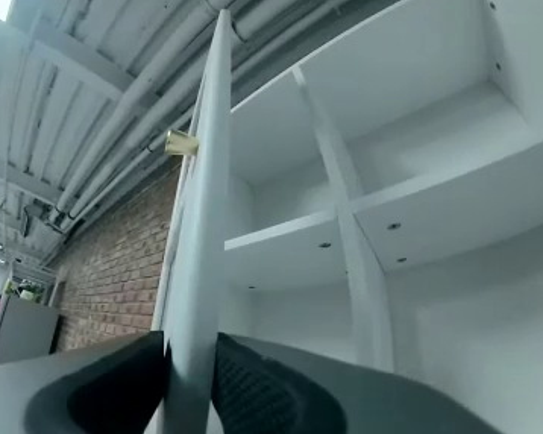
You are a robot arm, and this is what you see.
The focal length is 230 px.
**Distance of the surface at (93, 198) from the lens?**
1.531 metres

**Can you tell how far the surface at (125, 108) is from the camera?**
0.956 metres

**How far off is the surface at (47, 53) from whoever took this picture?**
0.688 metres

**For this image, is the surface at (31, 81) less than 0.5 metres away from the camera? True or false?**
False

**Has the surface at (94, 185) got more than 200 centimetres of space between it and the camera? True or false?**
False

